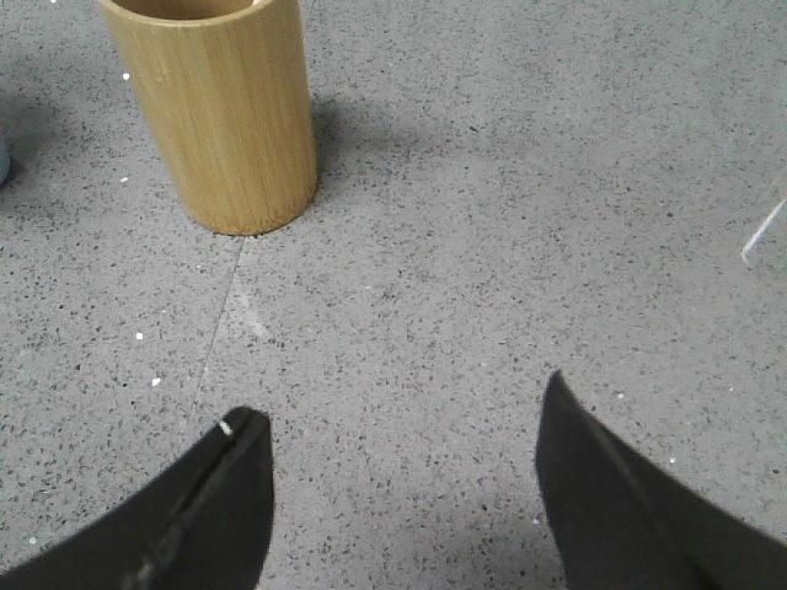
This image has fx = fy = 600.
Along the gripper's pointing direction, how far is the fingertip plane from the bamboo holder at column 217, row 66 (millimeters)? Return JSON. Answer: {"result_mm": 161}
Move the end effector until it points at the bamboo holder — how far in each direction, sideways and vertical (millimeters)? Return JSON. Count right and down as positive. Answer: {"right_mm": -74, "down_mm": -65}
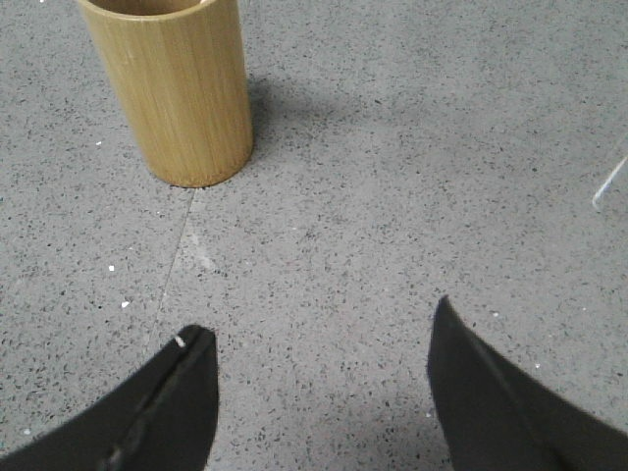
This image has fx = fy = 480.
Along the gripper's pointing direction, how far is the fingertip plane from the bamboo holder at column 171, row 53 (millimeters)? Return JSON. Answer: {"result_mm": 161}
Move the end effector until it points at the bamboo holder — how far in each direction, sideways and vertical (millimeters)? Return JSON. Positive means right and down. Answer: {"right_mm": -75, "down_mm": -65}
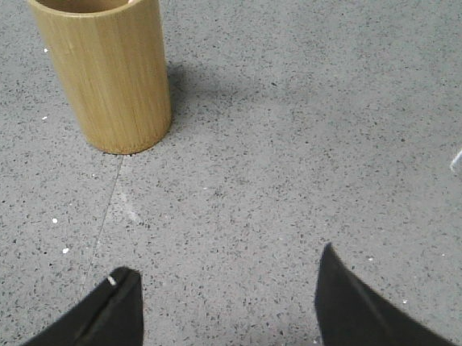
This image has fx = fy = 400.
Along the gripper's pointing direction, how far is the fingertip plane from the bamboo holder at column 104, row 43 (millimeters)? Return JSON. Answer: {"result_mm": 161}
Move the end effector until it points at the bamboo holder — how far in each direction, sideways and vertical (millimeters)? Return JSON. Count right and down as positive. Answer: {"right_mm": -75, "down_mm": -65}
